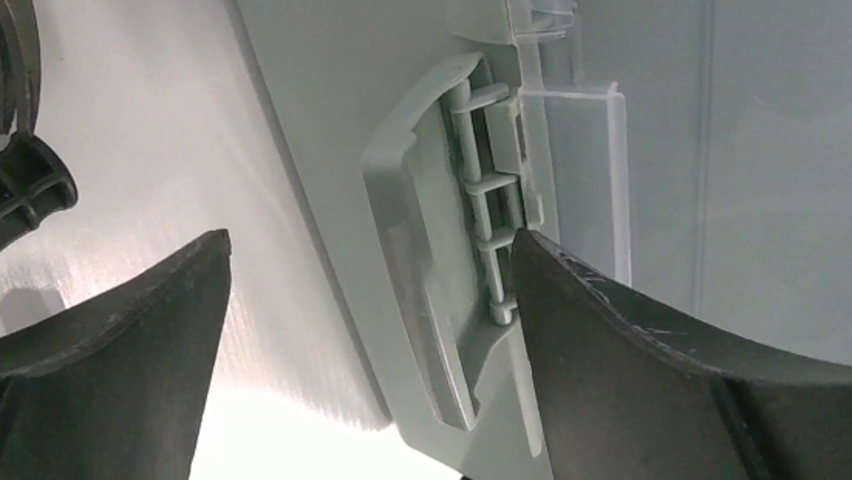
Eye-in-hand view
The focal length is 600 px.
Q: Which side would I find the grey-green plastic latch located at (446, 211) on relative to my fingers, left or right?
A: Going by the photo, right.
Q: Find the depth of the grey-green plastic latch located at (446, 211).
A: Its depth is about 6.3 inches.
